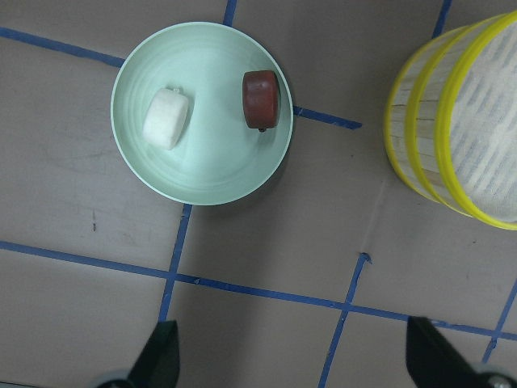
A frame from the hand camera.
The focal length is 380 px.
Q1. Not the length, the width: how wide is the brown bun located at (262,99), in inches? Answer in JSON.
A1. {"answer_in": 1.5}

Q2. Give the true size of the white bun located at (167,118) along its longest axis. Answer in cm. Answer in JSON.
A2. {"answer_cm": 6.6}

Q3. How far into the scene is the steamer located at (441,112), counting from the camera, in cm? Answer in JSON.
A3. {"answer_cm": 34.9}

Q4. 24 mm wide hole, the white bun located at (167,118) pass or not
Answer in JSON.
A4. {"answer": false}

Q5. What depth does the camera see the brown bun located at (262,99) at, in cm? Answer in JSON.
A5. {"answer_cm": 40.3}

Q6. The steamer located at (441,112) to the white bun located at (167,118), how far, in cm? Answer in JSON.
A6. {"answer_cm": 27.1}

